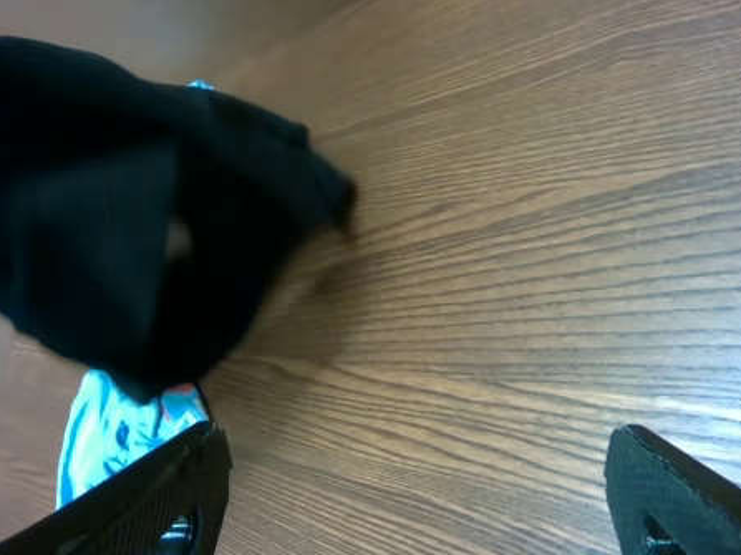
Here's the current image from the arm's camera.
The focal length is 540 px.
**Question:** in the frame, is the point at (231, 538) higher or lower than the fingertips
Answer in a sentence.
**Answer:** The point at (231, 538) is lower in the frame.

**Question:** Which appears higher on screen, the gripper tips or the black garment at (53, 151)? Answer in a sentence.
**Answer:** In the camera image, the black garment at (53, 151) appears higher than the gripper tips.

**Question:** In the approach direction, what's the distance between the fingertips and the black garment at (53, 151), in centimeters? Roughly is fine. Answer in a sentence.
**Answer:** Only counting the approach direction, the black garment at (53, 151) is forward of the fingertip plane by 18 centimeters.

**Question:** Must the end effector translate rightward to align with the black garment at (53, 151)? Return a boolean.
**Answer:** False

